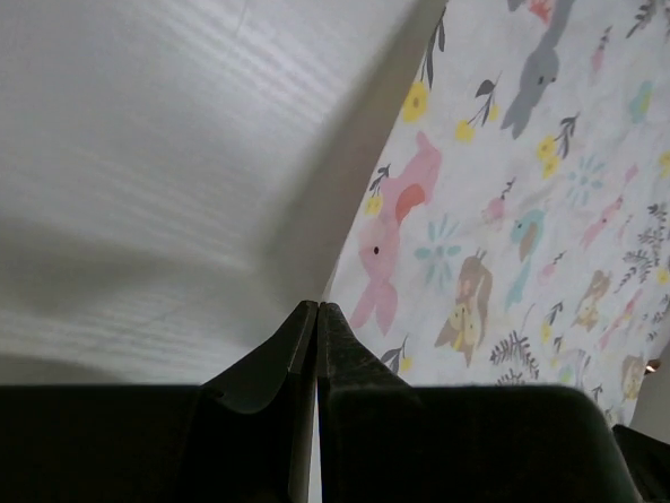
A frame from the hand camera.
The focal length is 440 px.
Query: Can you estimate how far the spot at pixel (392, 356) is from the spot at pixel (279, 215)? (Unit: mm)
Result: 106
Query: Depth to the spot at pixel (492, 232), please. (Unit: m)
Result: 0.244
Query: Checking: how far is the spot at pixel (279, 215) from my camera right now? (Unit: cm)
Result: 15.7
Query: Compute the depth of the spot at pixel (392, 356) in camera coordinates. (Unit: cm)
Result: 22.4
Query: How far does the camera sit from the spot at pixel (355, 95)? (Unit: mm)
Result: 156
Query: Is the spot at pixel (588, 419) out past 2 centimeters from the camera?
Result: yes
